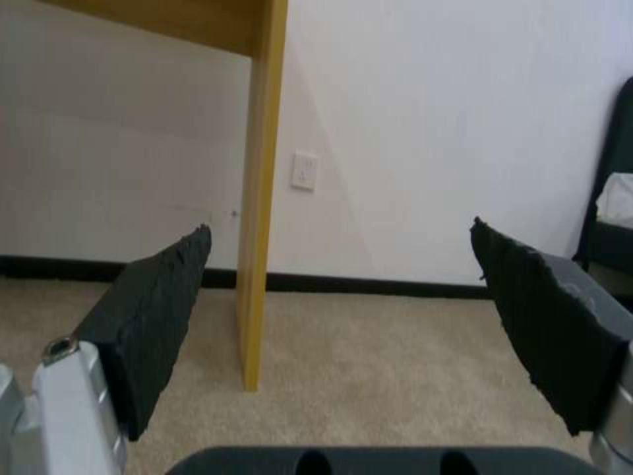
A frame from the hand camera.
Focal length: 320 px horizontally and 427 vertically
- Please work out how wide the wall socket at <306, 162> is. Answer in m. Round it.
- 0.09 meters.
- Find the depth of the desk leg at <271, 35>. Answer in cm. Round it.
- 57 centimeters.
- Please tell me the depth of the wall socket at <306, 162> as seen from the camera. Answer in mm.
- 1115 millimeters.
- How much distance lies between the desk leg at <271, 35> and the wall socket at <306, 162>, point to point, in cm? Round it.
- 55 centimeters.
